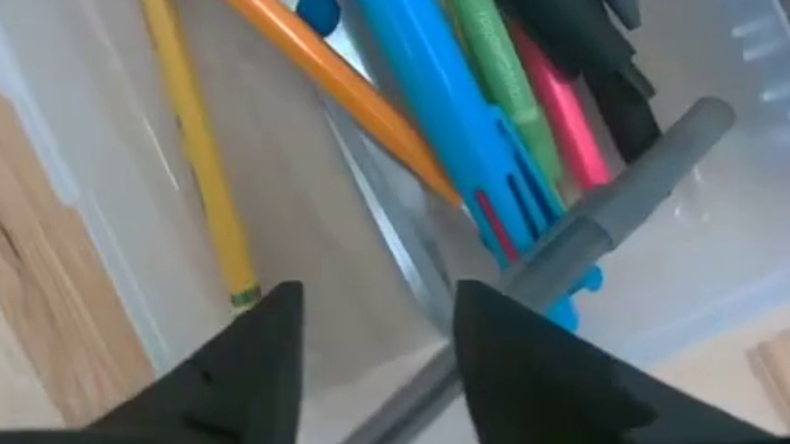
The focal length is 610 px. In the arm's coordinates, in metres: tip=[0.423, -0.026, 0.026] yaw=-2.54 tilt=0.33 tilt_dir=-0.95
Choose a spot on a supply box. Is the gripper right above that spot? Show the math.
Supply box: at (774, 142)
Spot straight below the gripper: (370, 275)
Error right in the picture ≈ 0.098 m
Error up in the picture ≈ 0.032 m
Picture right, in the arm's axes = (cos(yaw), sin(yaw)) = (cos(-2.54), sin(-2.54)) = (-0.824, -0.566)
Picture up, in the arm's axes = (-sin(yaw), cos(yaw)) = (0.566, -0.824)
Move = error right · picture right + error up · picture up = 0.098 · (-0.824, -0.566) + 0.032 · (0.566, -0.824) = (-0.063, -0.082) m
New position = tip + move = (0.423, -0.026) + (-0.063, -0.082) = (0.360, -0.108) m
Length of the move = √((-0.063)² + (-0.082)²) = 0.103 m
Lined up (within 0.02 m)? 0.103 ≥ 0.02, so no
